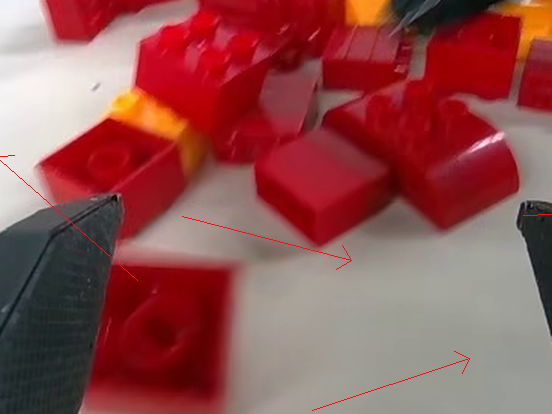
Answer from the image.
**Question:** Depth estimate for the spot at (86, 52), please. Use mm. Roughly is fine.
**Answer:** 282

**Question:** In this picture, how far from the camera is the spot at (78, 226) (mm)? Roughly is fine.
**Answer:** 84

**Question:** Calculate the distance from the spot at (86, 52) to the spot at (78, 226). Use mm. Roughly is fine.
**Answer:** 221

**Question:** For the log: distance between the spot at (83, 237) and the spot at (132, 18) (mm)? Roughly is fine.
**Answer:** 242

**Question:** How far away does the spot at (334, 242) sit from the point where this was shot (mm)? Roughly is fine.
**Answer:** 182

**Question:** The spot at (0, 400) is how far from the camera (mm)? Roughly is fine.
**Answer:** 61

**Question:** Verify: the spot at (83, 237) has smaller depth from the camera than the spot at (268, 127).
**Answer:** Yes

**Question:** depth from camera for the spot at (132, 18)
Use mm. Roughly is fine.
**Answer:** 301

